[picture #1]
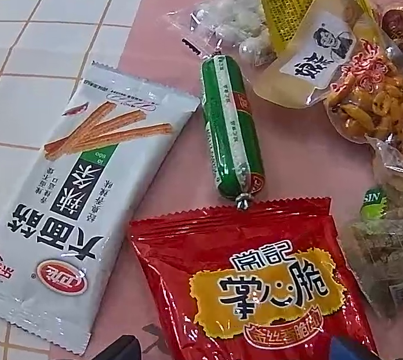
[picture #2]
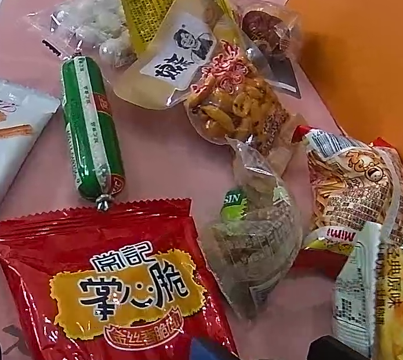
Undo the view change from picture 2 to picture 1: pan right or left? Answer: right
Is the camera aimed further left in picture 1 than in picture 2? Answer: yes
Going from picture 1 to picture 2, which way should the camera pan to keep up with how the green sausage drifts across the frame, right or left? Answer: left
